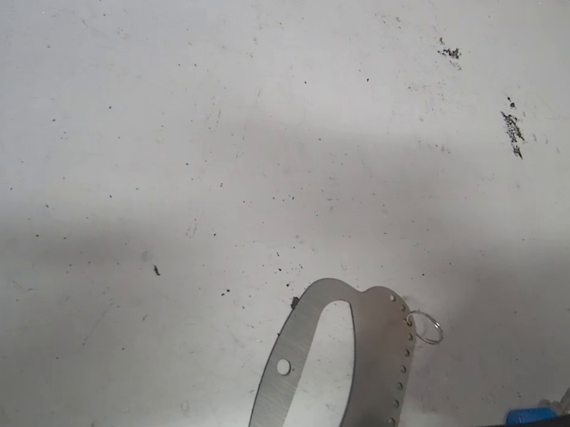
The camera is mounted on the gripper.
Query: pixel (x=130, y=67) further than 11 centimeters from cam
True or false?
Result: True
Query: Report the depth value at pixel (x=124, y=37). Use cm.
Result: It's roughly 24.7 centimeters from the lens.
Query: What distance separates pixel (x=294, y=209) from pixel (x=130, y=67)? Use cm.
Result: I get 12.5 centimeters.
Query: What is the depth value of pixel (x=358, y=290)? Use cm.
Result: It's roughly 25.3 centimeters from the lens.
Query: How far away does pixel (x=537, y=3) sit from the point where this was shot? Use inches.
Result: It's about 21.7 inches away.
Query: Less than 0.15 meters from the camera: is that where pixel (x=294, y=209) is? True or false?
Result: False
